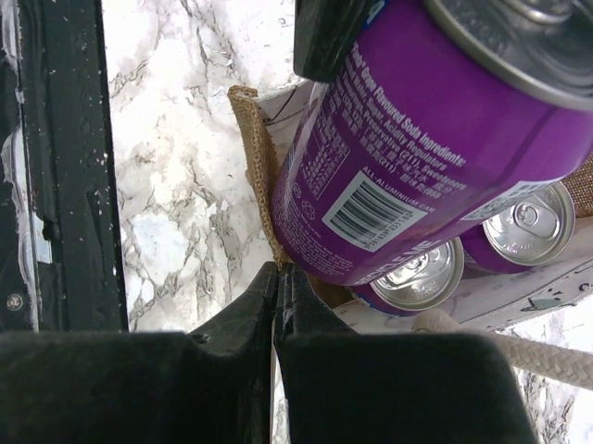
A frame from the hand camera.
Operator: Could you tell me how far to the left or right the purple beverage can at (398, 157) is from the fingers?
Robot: right: 2.7 cm
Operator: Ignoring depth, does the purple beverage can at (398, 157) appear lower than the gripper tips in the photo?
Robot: no
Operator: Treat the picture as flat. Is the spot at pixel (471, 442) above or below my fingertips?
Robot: below
